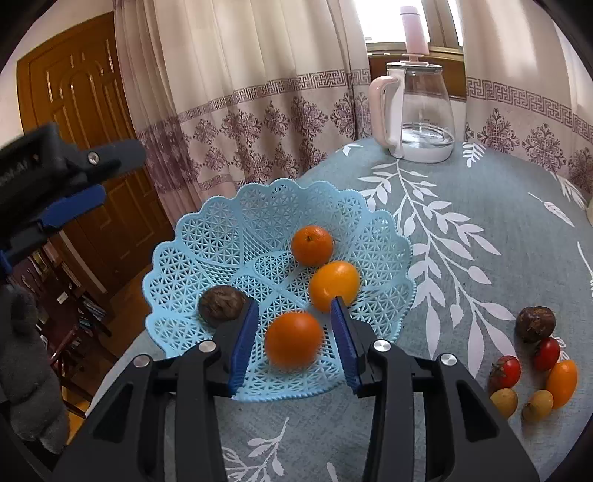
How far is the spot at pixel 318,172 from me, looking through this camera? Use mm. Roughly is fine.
Its depth is about 362 millimetres.
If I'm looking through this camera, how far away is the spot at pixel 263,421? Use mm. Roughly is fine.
About 126 millimetres from the camera.
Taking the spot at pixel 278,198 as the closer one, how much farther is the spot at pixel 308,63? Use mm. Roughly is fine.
244 millimetres behind.
